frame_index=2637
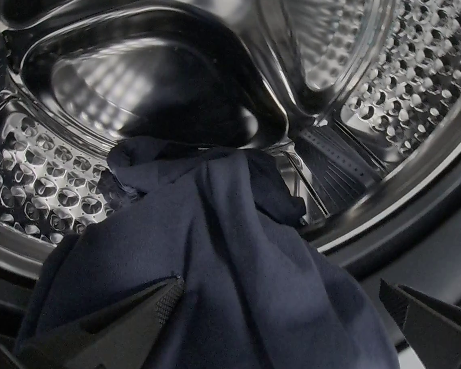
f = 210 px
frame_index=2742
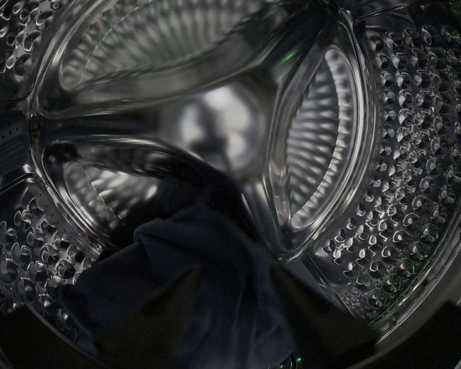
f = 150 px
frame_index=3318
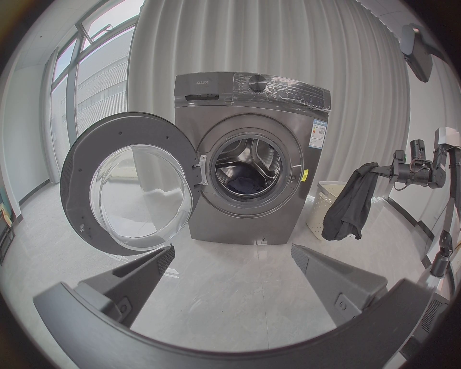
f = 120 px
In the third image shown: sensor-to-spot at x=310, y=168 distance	46.6 cm
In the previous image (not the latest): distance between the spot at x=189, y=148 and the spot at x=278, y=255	21.8 cm
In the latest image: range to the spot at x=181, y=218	35.7 cm
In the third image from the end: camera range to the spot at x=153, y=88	24.7 cm
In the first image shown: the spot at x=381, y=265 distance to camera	9.9 cm
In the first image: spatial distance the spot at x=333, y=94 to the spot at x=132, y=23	29.4 cm
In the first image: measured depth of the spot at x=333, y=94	29.1 cm
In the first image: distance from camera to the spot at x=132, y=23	18.4 cm
